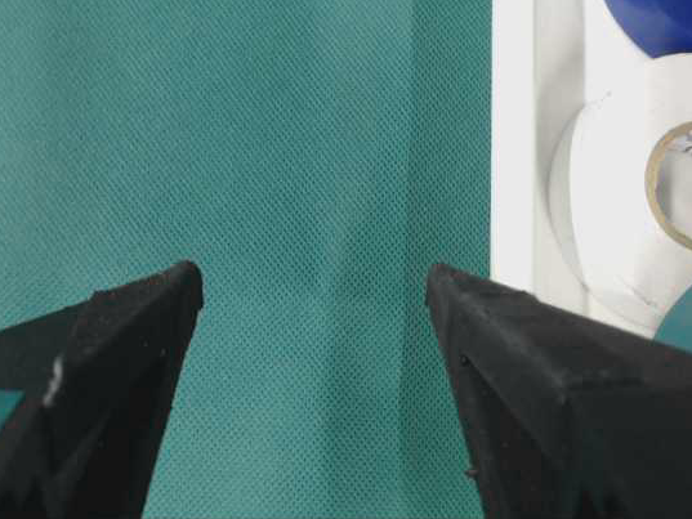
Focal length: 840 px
Is the distance from the camera to the surface at [508, 235] smaller than the distance from the camera to the surface at [589, 334]?
=> Nope.
Is the surface at [592, 18] nearer than 50 cm to the camera or not?
=> Yep.
Nearer to camera: the surface at [18, 514], or the surface at [579, 229]? Reply in plain English.
=> In this photo, of the surface at [18, 514] and the surface at [579, 229], the one closer to the camera is the surface at [18, 514].
I wonder if the surface at [8, 407] is further away from the camera than the surface at [687, 65].
=> Nope.
